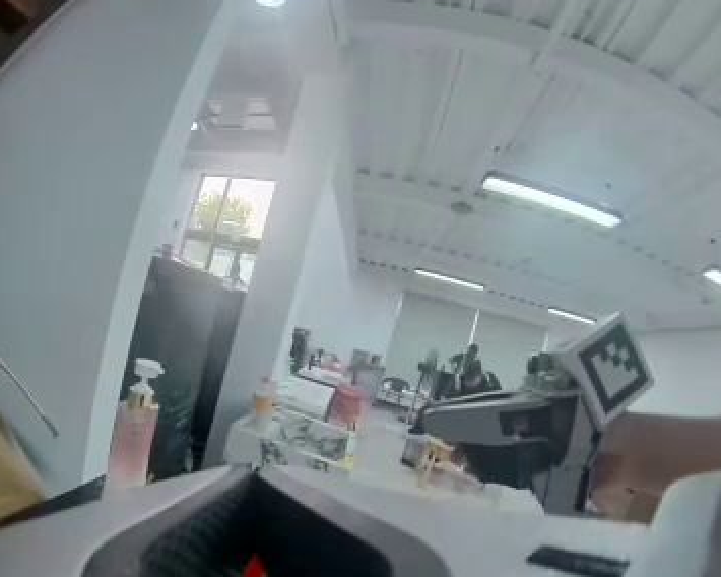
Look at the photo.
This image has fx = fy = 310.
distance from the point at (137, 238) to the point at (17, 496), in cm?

Approximately 62.0 cm.

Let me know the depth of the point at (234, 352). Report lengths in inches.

The point at (234, 352) sits about 55.9 in away.

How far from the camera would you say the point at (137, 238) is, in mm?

I'd estimate 619 mm.

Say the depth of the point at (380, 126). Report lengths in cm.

Approximately 261.9 cm.

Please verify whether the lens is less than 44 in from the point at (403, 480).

No

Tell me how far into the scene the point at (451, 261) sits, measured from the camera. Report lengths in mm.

Maybe 4918 mm.

